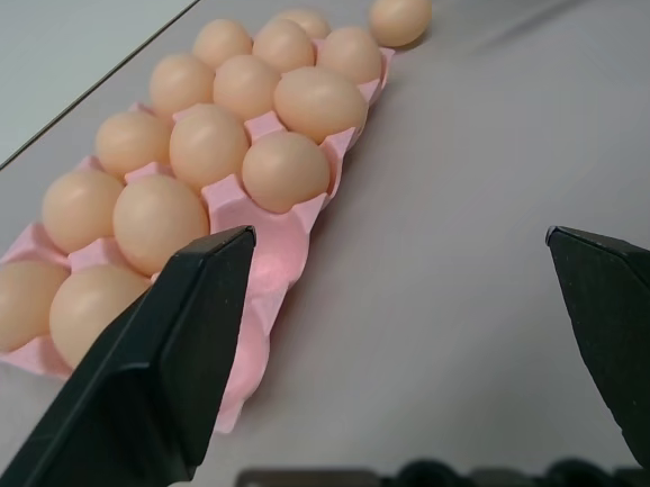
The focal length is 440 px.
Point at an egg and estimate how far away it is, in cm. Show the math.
Position in the image: (286, 169)
Edge pixels: (245, 189), (321, 150)
Apparent size = √((321 - 245)² + (189 - 150)²) = 85 px
True size ≈ 3.8 cm
Depth = focal length × true size / apparent size = 440 × 3.8 / 85 = 19.7 cm
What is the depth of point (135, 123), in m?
0.217
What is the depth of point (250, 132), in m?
0.221
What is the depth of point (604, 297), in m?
0.082
